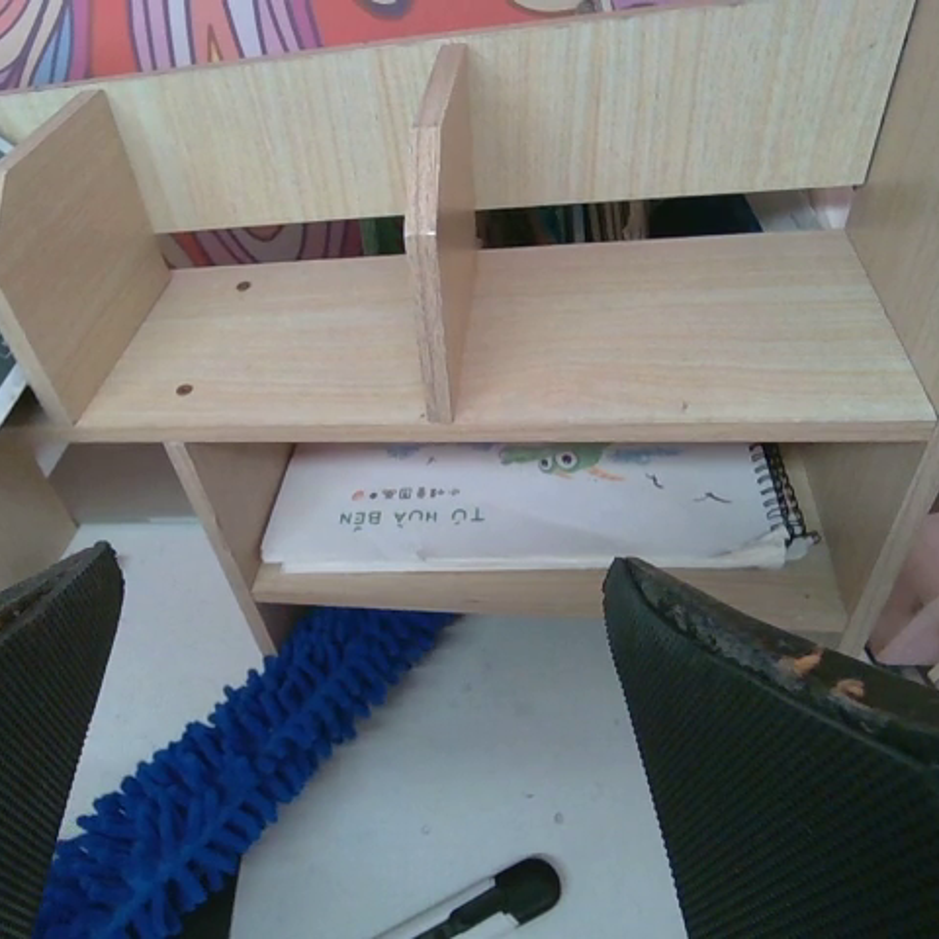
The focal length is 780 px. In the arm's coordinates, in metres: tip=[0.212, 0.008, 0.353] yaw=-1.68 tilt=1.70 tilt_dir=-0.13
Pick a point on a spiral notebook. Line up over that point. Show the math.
Spiral notebook: pixel (456, 507)
Where the gripper would land: (424, 803)
Gap right in the image ≈ 0.014 m
Gap up in the image ≈ 0.218 m
Image right, in the arm's axes = (cos(yaw), sin(yaw)) = (cos(-1.68), sin(-1.68)) = (-0.109, -0.994)
Image up, in the arm's axes = (-sin(yaw), cos(yaw)) = (0.994, -0.109)
Move = gap right * image right + gap up * image up = 0.014 * (-0.109, -0.994) + 0.218 * (0.994, -0.109) = (0.215, -0.038) m
New position = tip + move = (0.212, 0.008) + (0.215, -0.038) = (0.427, -0.030) m
Distance to move = sqrt(0.215^2 + (-0.038)^2) = 0.218 m
Lined up before the move (within 0.02 m)? 0.218 >= 0.02, so no
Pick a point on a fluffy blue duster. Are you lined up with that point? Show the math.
Fluffy blue duster: pixel (161, 846)
Where the gripper would land: (424, 803)
Gap right in the image ≈ -0.151 m
Gap up in the image ≈ 0.061 m (measured in the arm's xy plane; from this camera angle, the point appears below the landing spot)
Image right, in the arm's axes = (cos(yaw), sin(yaw)) = (cos(-1.68), sin(-1.68)) = (-0.109, -0.994)
Image up, in the arm's axes = (-sin(yaw), cos(yaw)) = (0.994, -0.109)
Move = gap right * image right + gap up * image up = -0.151 * (-0.109, -0.994) + 0.061 * (0.994, -0.109) = (0.077, 0.143) m
New position = tip + move = (0.212, 0.008) + (0.077, 0.143) = (0.289, 0.151) m
Distance to move = sqrt(0.077^2 + 0.143^2) = 0.162 m
Lined up (within 0.02 m)? 0.162 >= 0.02, so no
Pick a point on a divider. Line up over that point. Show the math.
Divider: pixel (439, 180)
Where the gripper would land: (424, 803)
Gap right in the image ≈ 0.024 m
Gap up in the image ≈ 0.176 m
Image right, in the arm's axes = (cos(yaw), sin(yaw)) = (cos(-1.68), sin(-1.68)) = (-0.109, -0.994)
Image up, in the arm's axes = (-sin(yaw), cos(yaw)) = (0.994, -0.109)
Move = gap right * image right + gap up * image up = 0.024 * (-0.109, -0.994) + 0.176 * (0.994, -0.109) = (0.172, -0.043) m
New position = tip + move = (0.212, 0.008) + (0.172, -0.043) = (0.384, -0.035) m
Distance to move = sqrt(0.172^2 + (-0.043)^2) = 0.177 m
Lined up before the move (within 0.02 m)? 0.177 >= 0.02, so no
